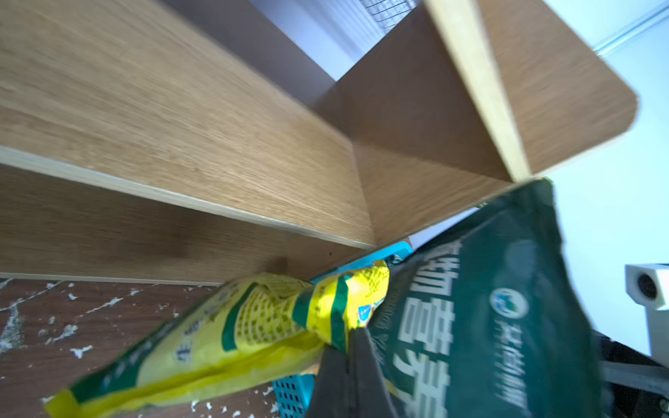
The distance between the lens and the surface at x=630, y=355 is 7.1 inches.
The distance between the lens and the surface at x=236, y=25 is 9.8 inches.
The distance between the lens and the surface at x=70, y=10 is 5.4 inches.
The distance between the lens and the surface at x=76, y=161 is 4.5 inches.
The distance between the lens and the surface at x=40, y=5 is 5.0 inches.
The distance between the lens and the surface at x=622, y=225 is 22.8 inches.
